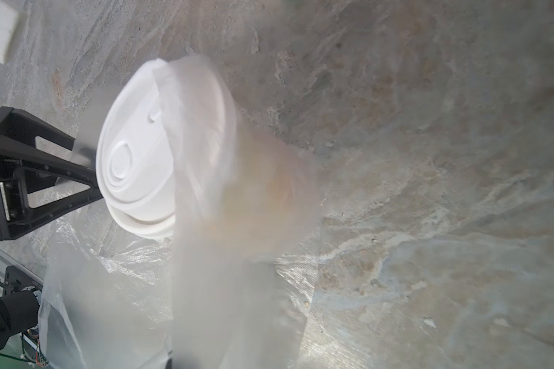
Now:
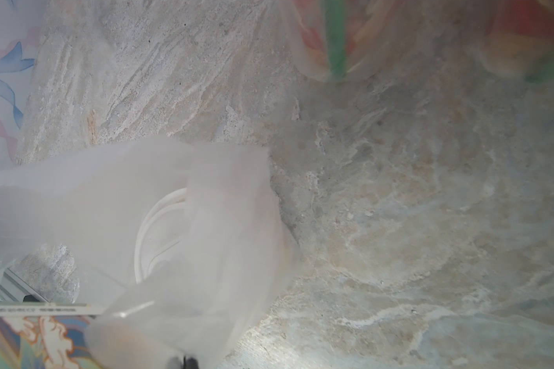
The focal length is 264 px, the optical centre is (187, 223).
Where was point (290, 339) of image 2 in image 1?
[256, 281]
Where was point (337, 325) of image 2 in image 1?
[301, 262]
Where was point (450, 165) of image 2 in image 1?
[410, 82]
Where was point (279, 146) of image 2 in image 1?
[240, 84]
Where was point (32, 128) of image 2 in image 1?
[1, 95]
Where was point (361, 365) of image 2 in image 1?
[324, 300]
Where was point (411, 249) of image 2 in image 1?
[371, 177]
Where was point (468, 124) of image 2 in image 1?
[429, 35]
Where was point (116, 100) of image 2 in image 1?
[78, 55]
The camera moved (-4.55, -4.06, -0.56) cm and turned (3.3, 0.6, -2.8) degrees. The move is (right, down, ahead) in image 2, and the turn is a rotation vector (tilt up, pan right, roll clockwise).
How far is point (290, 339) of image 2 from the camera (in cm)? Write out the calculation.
Same point in image 1: (256, 281)
Lens distortion: small, but non-square pixels can throw off triangulation
Depth ≈ 29.6 cm
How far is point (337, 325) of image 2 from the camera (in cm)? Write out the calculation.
Same point in image 1: (301, 262)
Lens distortion: small, but non-square pixels can throw off triangulation
Depth ≈ 27.6 cm
